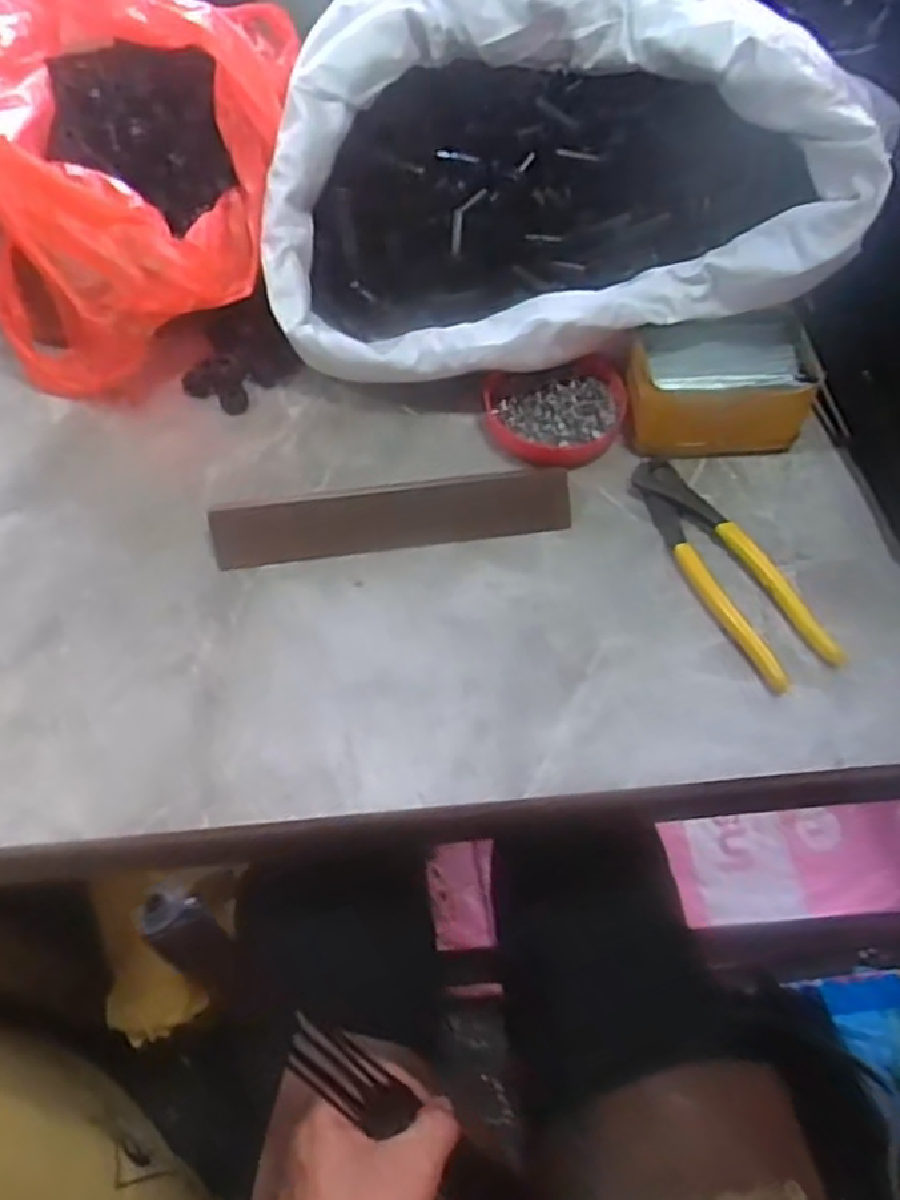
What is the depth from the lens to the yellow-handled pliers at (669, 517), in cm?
53.5
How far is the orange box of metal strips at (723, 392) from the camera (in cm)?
58.8
